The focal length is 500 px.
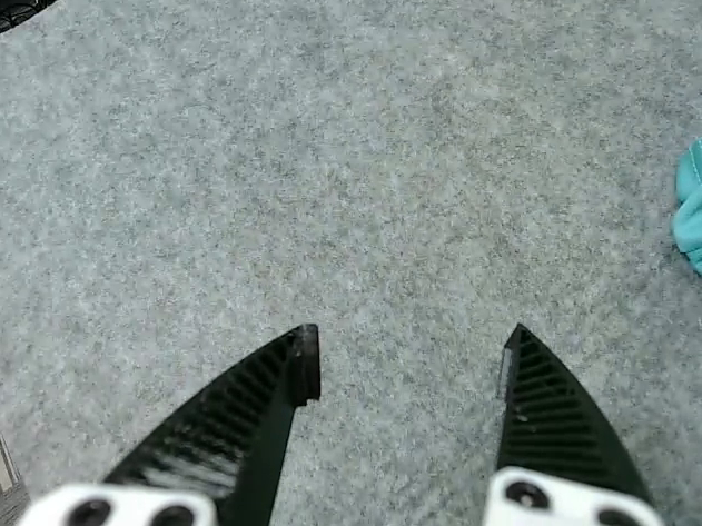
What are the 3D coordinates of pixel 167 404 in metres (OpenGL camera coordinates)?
(-0.079, -0.060, -0.216)

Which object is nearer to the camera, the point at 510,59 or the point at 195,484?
the point at 195,484

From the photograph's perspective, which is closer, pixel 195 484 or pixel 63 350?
pixel 195 484

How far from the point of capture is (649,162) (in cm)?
21.3

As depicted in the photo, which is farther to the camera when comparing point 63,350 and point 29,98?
point 29,98

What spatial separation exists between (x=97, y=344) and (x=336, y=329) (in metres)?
0.114

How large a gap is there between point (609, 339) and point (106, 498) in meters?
0.172

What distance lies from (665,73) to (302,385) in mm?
218

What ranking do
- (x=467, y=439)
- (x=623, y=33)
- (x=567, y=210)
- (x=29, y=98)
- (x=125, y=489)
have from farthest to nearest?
(x=29, y=98) > (x=623, y=33) > (x=567, y=210) > (x=467, y=439) > (x=125, y=489)

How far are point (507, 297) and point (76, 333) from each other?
0.196 metres

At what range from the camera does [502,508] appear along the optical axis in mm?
74

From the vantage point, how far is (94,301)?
24.3cm

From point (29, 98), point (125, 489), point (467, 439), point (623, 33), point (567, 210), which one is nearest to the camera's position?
point (125, 489)

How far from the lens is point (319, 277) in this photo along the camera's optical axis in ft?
0.728

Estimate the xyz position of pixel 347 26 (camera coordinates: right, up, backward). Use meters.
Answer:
(-0.002, 0.131, -0.279)

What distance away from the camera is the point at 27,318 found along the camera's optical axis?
246 millimetres

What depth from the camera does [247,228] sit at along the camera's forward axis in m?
0.240

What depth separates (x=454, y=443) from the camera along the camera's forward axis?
0.185 meters

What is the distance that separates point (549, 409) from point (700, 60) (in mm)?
211

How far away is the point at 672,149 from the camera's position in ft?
0.702

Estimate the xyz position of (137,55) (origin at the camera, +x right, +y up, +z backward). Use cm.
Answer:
(-12.9, 12.6, -30.3)

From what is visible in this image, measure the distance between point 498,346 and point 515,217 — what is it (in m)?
0.056

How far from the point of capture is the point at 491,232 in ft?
0.703
